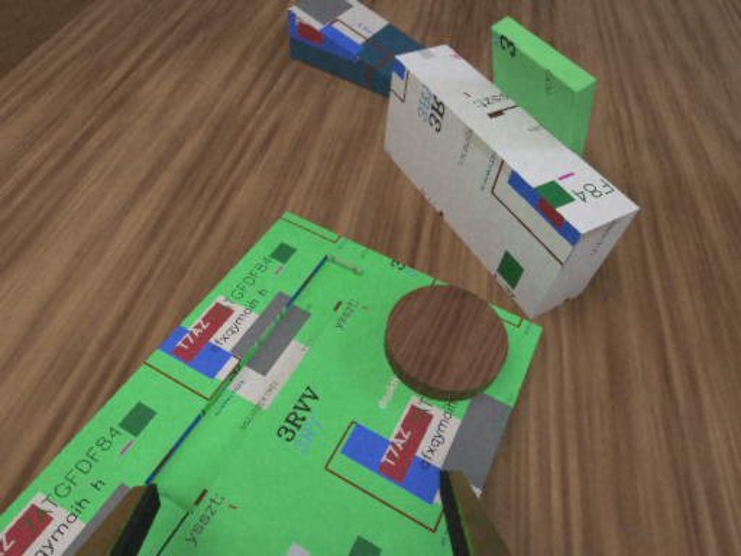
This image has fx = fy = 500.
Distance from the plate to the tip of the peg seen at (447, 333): 10 mm
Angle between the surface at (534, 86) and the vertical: 21°
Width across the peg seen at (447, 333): 48 mm
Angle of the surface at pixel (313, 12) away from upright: 76°
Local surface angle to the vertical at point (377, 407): 90°
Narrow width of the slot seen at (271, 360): 19 mm
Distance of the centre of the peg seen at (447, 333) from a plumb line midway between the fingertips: 80 mm
